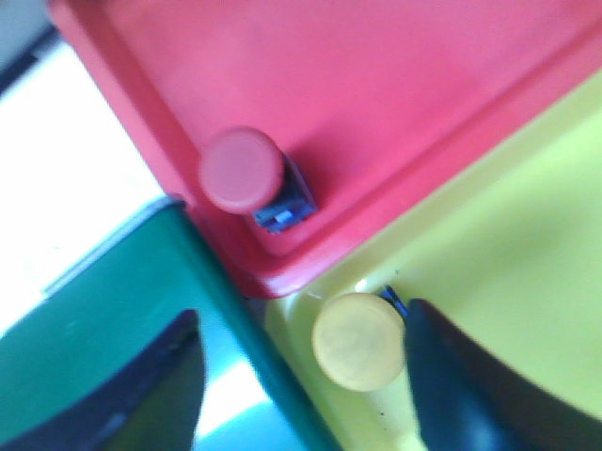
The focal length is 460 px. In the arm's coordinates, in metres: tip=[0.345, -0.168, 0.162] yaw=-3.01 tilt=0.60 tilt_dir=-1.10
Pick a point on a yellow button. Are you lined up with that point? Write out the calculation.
Yellow button: pixel (358, 329)
Where the gripper would land if lowered vertically: (349, 330)
Gap right in the picture ≈ 0.003 m
Gap up in the picture ≈ 0.001 m
Picture right, in the arm's axes = (cos(yaw), sin(yaw)) = (cos(-3.01), sin(-3.01)) = (-0.991, -0.131)
Picture up, in the arm's axes = (-sin(yaw), cos(yaw)) = (0.131, -0.991)
Move = gap right * picture right + gap up * picture up = 0.003 * (-0.991, -0.131) + 0.001 * (0.131, -0.991) = (-0.003, -0.001) m
New position = tip + move = (0.345, -0.168) + (-0.003, -0.001) = (0.342, -0.169) m
Length of the move = sqrt((-0.003)^2 + (-0.001)^2) = 0.003 m
Lined up (within 0.02 m)? 0.003 < 0.02, so yes
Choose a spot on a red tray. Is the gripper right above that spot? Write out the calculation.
Red tray: pixel (383, 96)
Where the gripper would land if lowered vertically: (349, 330)
Gap right in the picture ≈ 0.016 m
Gap up in the picture ≈ 0.128 m
Picture right, in the arm's axes = (cos(yaw), sin(yaw)) = (cos(-3.01), sin(-3.01)) = (-0.991, -0.131)
Picture up, in the arm's axes = (-sin(yaw), cos(yaw)) = (0.131, -0.991)
Move = gap right * picture right + gap up * picture up = 0.016 * (-0.991, -0.131) + 0.128 * (0.131, -0.991) = (0.001, -0.129) m
New position = tip + move = (0.345, -0.168) + (0.001, -0.129) = (0.346, -0.297) m
Length of the move = sqrt(0.001^2 + (-0.129)^2) = 0.129 m
Lined up (within 0.02 m)? 0.129 >= 0.02, so no
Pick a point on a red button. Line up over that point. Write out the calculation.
Red button: pixel (243, 162)
Where the gripper would land if lowered vertically: (349, 330)
Gap right in the picture ≈ -0.042 m
Gap up in the picture ≈ 0.071 m
Picture right, in the arm's axes = (cos(yaw), sin(yaw)) = (cos(-3.01), sin(-3.01)) = (-0.991, -0.131)
Picture up, in the arm's axes = (-sin(yaw), cos(yaw)) = (0.131, -0.991)
Move = gap right * picture right + gap up * picture up = -0.042 * (-0.991, -0.131) + 0.071 * (0.131, -0.991) = (0.051, -0.065) m
New position = tip + move = (0.345, -0.168) + (0.051, -0.065) = (0.396, -0.233) m
Length of the move = sqrt(0.051^2 + (-0.065)^2) = 0.083 m
Already lined up (within 0.02 m)? 0.083 >= 0.02, so no
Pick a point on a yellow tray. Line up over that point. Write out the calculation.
Yellow tray: pixel (500, 248)
Where the gripper would land if lowered vertically: (349, 330)
Gap right in the picture ≈ 0.071 m
Gap up in the picture ≈ 0.039 m
Picture right, in the arm's axes = (cos(yaw), sin(yaw)) = (cos(-3.01), sin(-3.01)) = (-0.991, -0.131)
Picture up, in the arm's axes = (-sin(yaw), cos(yaw)) = (0.131, -0.991)
Move = gap right * picture right + gap up * picture up = 0.071 * (-0.991, -0.131) + 0.039 * (0.131, -0.991) = (-0.065, -0.048) m
New position = tip + move = (0.345, -0.168) + (-0.065, -0.048) = (0.280, -0.216) m
Length of the move = sqrt((-0.065)^2 + (-0.048)^2) = 0.081 m
Already lined up (within 0.02 m)? 0.081 >= 0.02, so no
